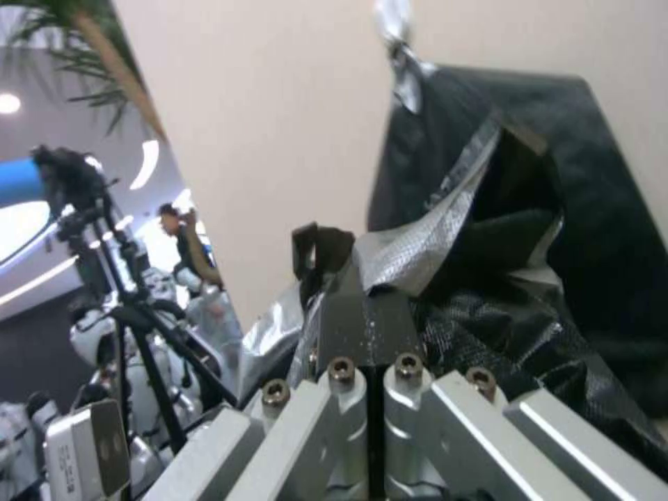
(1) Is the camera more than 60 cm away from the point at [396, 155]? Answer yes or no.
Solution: No
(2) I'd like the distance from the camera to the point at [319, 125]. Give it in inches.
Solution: 21.7 in or so.
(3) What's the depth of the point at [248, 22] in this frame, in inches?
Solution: 23.2 in.
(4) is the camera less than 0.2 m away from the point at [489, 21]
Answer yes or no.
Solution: No
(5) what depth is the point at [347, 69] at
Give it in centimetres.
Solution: It's about 49.9 cm away.
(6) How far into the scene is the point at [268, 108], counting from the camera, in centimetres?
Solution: It's roughly 60.1 cm from the lens.
